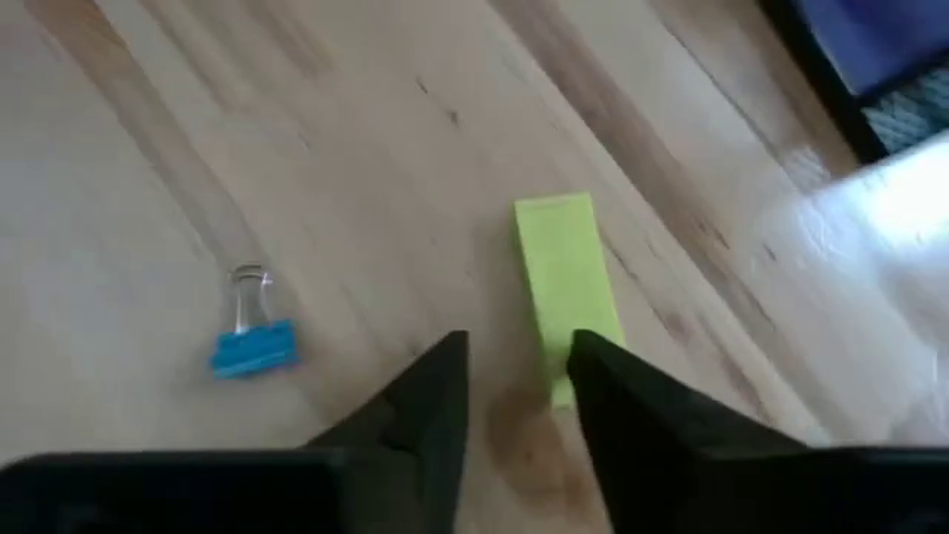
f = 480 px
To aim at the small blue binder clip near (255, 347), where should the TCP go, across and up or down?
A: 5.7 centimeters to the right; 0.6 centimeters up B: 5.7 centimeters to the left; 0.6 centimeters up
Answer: B
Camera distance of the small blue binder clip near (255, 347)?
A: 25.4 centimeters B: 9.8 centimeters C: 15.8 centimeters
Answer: B
